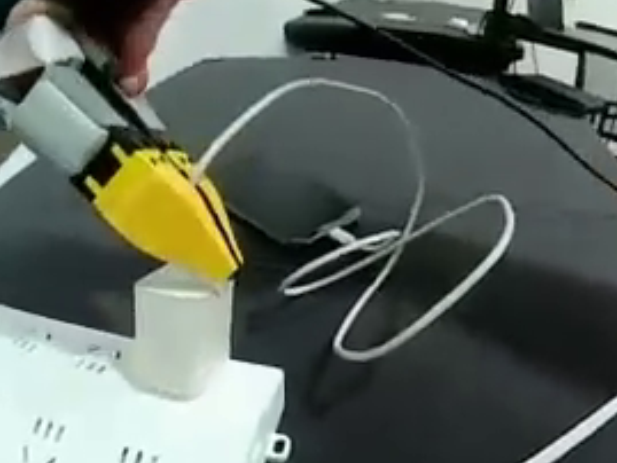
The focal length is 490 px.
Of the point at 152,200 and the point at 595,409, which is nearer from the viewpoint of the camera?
the point at 152,200

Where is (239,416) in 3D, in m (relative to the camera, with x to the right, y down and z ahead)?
(-0.028, 0.073, 0.182)

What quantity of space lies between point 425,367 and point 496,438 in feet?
0.18

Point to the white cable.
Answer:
(414, 230)

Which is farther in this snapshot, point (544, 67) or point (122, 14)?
point (544, 67)

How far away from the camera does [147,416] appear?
0.18m

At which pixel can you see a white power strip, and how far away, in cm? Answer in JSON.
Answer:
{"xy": [60, 409], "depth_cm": 17.9}

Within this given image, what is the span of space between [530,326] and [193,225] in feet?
0.72

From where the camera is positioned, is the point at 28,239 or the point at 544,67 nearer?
the point at 28,239

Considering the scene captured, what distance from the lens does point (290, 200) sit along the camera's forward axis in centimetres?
39.9

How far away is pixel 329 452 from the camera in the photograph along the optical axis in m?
0.20

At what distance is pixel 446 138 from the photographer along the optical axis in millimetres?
527

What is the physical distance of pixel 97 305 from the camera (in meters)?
0.29

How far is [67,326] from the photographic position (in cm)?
23.3

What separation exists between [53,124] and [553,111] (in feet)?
2.35

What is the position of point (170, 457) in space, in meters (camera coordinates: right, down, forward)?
(-0.052, 0.084, 0.163)

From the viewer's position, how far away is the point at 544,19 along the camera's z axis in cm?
84.7

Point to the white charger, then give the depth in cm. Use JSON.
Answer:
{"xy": [182, 331], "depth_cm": 17.6}

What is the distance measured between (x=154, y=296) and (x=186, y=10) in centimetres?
77.7

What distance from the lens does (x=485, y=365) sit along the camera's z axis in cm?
24.7
